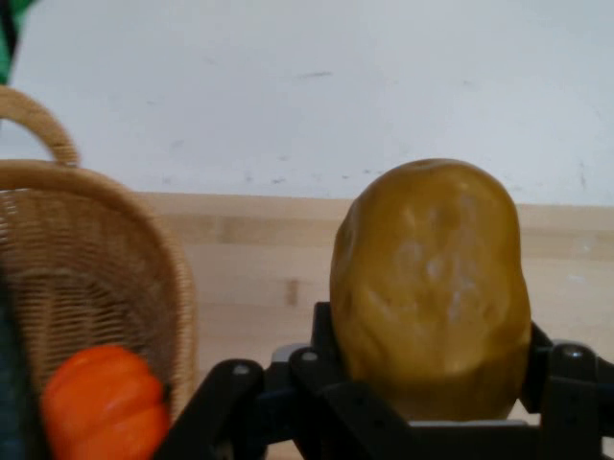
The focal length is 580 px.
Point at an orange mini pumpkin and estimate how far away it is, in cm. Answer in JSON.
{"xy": [102, 408], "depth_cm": 28.2}
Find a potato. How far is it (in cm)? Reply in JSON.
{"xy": [431, 287], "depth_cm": 14.0}
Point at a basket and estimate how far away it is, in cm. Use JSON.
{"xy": [85, 259], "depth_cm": 40.7}
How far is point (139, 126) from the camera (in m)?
0.518
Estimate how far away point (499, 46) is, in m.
0.531
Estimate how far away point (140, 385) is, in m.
0.293
